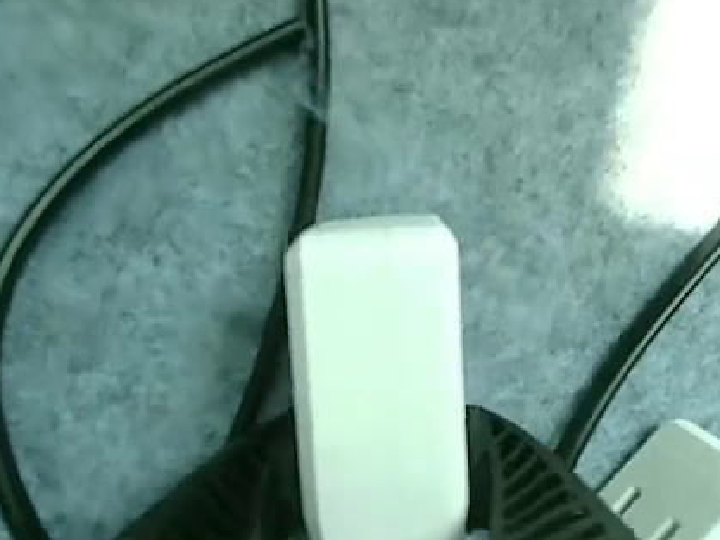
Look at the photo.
From the lens, point <579, 213> is about 15 centimeters away.
Looking through the camera, point <660, 202> is about 16 centimeters away.
Depth-wise, of point <515, 477> and point <693, 21>, the nearer is point <515, 477>.
The range from the camera to point <38, 345> is 13 centimeters.
Straight-line distance, point <579, 213> to point <693, 21>: 5 centimeters.
The picture puts point <170, 323> at a depth of 13 centimeters.
The distance between the lens and point <480, 451> is 12 centimeters.
